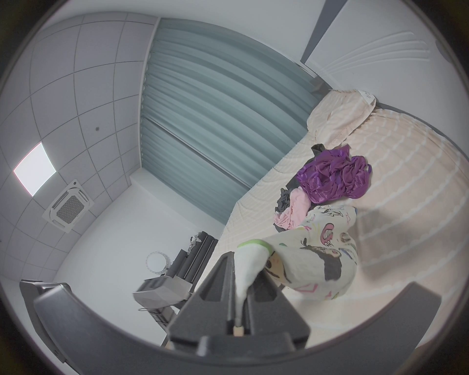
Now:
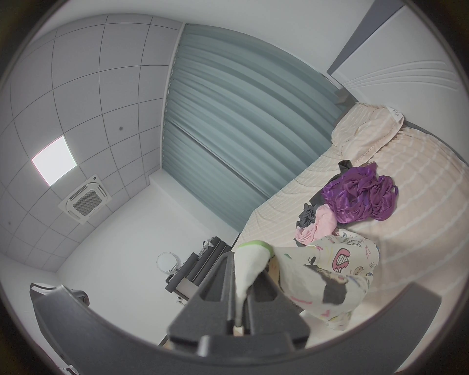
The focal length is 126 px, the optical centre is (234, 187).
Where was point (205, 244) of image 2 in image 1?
[192, 240]
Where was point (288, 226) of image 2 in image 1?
[268, 213]
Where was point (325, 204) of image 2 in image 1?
[299, 187]
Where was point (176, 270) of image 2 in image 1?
[166, 269]
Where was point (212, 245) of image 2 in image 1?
[199, 240]
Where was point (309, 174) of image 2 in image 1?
[287, 161]
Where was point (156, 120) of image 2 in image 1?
[133, 117]
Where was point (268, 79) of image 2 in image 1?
[244, 71]
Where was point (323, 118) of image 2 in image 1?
[299, 107]
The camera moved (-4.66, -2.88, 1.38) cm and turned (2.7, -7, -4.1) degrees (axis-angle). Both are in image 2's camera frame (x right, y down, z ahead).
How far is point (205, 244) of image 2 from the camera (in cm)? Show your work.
Match in image 1: (192, 240)
Lens distortion: small
Without the rotation = (192, 240) rotated by (-2.7, 7, 4.1) degrees = (204, 243)
Parallax in x = 204 - 205 = -1 px, too small to triangulate
Estimated depth ≈ 293.2 cm
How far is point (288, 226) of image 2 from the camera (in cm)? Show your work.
Match in image 1: (268, 213)
Lens distortion: too large to triangulate
Estimated depth ≈ 83.2 cm
